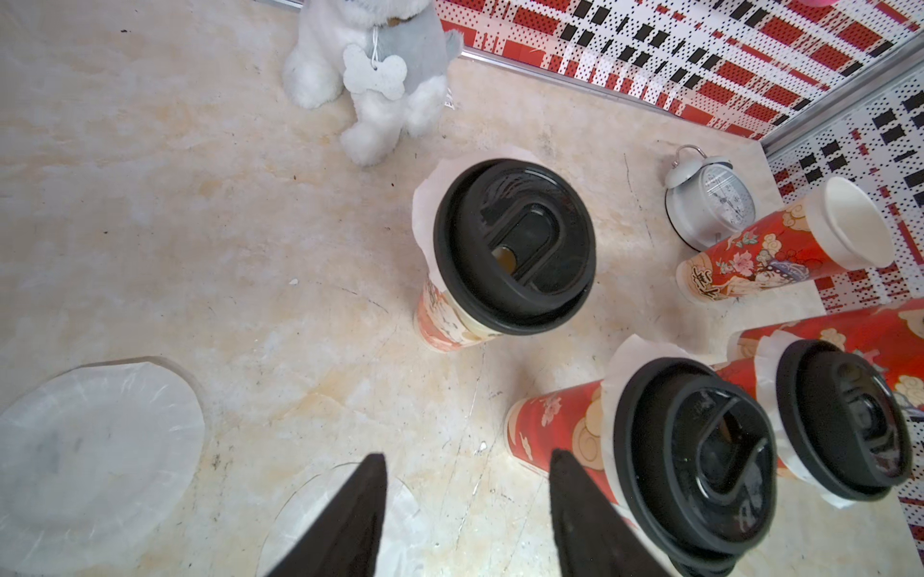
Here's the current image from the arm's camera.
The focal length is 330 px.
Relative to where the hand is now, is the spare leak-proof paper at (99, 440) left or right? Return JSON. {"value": "left"}
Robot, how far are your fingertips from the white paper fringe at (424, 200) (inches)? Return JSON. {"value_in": 4.6}
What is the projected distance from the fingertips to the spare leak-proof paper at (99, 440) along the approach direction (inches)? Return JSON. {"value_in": 3.6}
